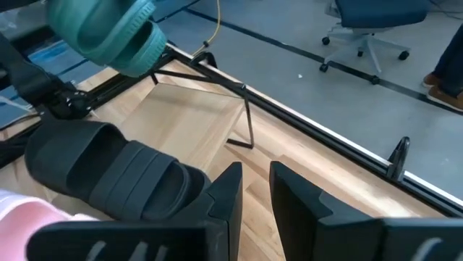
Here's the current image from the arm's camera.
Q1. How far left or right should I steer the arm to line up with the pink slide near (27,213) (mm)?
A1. Left: 233 mm

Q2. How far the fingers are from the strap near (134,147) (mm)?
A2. 241 mm

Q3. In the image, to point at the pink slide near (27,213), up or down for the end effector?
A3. Down

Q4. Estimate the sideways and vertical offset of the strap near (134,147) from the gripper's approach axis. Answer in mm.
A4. Left: 143 mm; down: 70 mm

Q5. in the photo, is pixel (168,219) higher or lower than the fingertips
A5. Lower

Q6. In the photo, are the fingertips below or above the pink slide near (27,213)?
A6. Above

